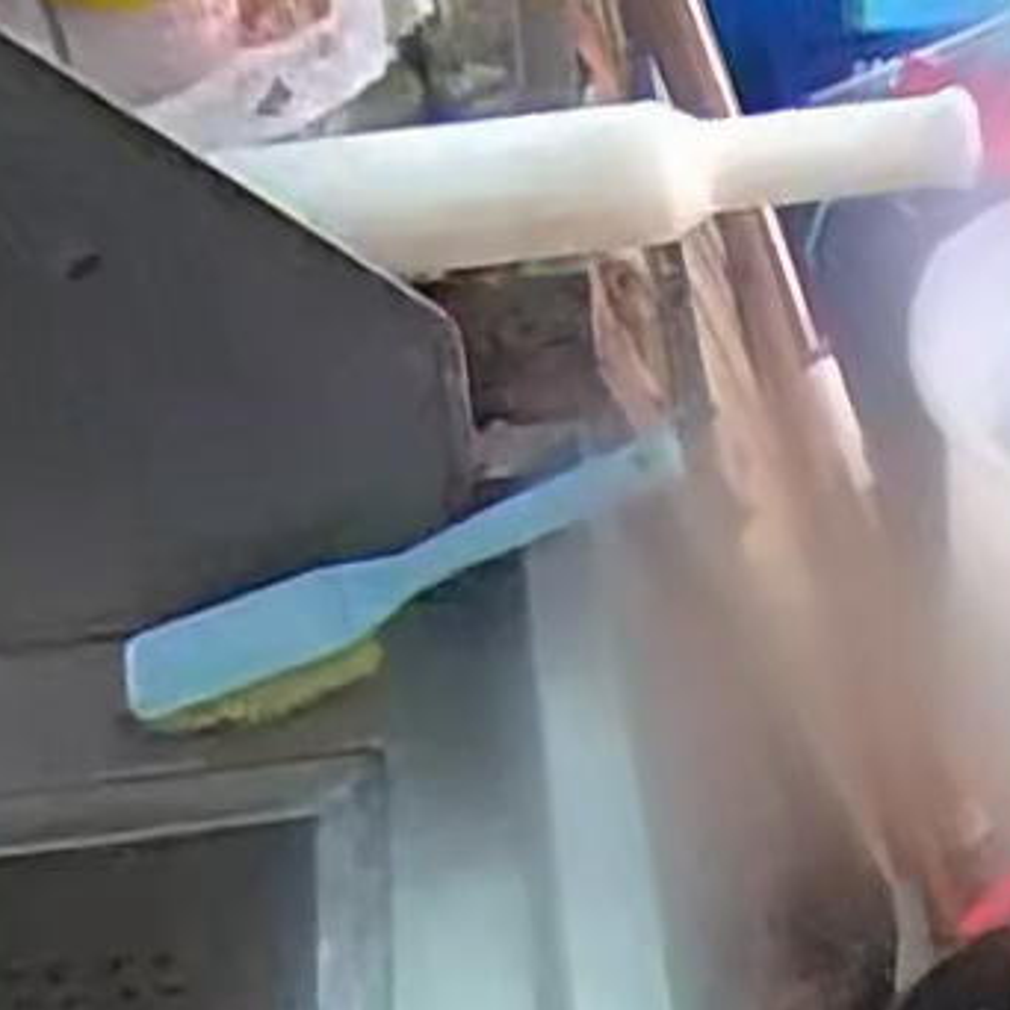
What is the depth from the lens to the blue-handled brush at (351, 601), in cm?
68.2
